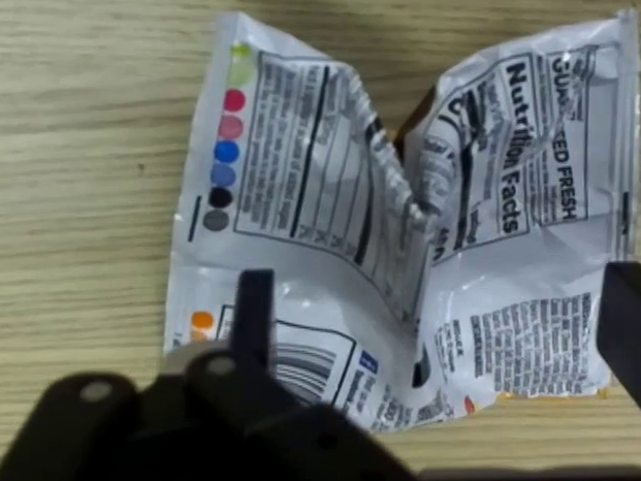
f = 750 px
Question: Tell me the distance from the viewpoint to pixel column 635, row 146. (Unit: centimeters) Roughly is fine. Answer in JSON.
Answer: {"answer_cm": 17}

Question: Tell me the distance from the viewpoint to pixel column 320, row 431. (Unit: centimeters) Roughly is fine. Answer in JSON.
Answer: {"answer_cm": 9}

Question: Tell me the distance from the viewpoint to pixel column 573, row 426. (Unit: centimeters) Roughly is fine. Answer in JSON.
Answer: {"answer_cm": 25}

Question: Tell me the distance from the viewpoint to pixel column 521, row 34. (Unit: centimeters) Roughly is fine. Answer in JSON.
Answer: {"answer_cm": 19}

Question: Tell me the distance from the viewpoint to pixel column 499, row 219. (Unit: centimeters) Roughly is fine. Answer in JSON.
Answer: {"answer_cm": 18}

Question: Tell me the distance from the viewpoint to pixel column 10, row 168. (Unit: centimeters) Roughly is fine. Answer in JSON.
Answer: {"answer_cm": 19}

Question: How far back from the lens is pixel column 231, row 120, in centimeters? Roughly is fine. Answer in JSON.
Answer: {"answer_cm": 16}

